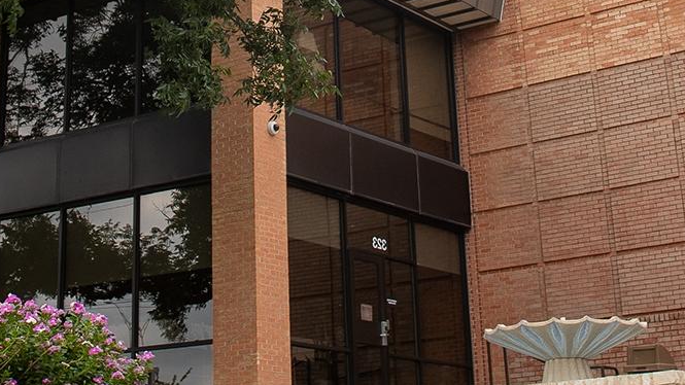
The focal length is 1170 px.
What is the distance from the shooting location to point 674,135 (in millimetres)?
17711

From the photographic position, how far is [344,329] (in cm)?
1601

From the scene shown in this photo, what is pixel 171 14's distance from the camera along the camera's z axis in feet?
53.3

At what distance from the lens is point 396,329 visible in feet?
56.3

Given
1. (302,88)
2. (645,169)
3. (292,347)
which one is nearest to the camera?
(302,88)

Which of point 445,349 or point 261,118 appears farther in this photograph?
point 445,349

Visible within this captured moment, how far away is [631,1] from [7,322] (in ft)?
40.9

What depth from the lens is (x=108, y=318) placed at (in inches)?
614

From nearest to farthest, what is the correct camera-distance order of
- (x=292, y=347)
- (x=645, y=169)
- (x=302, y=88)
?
1. (x=302, y=88)
2. (x=292, y=347)
3. (x=645, y=169)

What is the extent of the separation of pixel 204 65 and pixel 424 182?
6892 millimetres

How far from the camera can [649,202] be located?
698 inches

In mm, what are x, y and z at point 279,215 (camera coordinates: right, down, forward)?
(-796, 294, 14850)

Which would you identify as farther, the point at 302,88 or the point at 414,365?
the point at 414,365

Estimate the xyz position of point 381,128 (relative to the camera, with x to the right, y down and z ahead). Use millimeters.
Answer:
(602, -992, 18076)

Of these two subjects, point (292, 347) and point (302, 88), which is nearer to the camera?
point (302, 88)

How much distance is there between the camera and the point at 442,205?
731 inches

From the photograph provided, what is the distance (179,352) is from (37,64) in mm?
5425

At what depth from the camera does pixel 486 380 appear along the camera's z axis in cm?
1843

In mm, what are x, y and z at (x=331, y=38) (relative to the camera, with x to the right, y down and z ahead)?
(-170, -2312, 17569)

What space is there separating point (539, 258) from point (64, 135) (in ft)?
24.7

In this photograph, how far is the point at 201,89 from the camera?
12.2 m

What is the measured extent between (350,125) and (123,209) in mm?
3580

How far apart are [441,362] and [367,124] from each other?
3.82 metres
